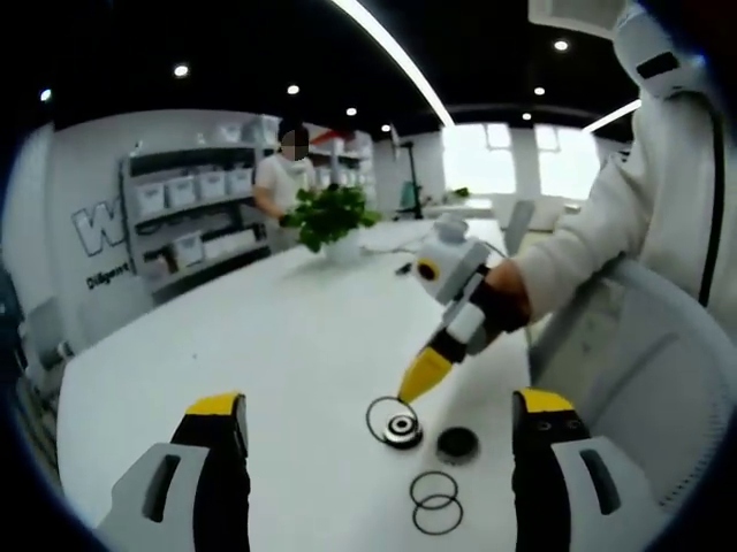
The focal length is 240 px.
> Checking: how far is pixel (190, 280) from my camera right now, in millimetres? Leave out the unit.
2076
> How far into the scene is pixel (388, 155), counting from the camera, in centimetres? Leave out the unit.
502.0
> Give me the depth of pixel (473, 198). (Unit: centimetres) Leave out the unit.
470.8
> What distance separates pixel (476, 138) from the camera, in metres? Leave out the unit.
4.347
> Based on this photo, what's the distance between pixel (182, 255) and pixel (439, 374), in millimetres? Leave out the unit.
2414
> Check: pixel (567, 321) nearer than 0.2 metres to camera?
No.
